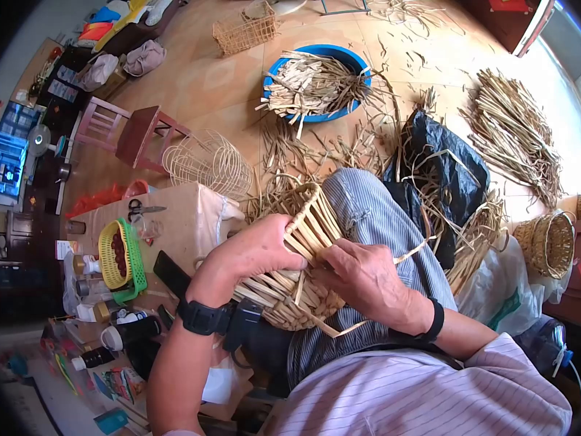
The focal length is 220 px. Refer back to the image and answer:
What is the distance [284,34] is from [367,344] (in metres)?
1.532

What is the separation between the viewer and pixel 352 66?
81.6 cm

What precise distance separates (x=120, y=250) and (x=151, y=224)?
0.198 metres

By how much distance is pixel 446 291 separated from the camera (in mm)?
351

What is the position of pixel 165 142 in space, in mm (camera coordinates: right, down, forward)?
(-641, -388, 969)

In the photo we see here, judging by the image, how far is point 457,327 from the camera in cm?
23.0

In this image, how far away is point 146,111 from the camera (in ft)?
2.718

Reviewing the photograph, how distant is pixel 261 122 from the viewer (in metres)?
0.994

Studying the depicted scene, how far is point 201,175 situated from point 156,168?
435 millimetres

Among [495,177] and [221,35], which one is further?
[221,35]

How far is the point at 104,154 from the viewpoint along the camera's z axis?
130.1cm

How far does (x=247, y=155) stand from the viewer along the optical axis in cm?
99.3

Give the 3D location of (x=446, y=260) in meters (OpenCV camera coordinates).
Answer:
(0.554, 0.150, 0.643)

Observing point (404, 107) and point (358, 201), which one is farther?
point (404, 107)

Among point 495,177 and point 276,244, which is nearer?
point 276,244

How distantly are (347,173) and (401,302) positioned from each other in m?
0.265

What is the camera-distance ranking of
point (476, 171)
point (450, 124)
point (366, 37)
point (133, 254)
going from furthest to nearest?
1. point (366, 37)
2. point (450, 124)
3. point (476, 171)
4. point (133, 254)

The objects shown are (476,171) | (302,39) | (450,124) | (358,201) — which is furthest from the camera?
(302,39)

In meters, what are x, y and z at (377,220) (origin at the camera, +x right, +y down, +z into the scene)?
(0.155, 0.003, 0.375)

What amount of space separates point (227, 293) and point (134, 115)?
1.155 meters

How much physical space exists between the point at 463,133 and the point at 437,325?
0.955 m

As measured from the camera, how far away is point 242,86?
1063 mm

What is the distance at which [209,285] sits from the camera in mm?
214
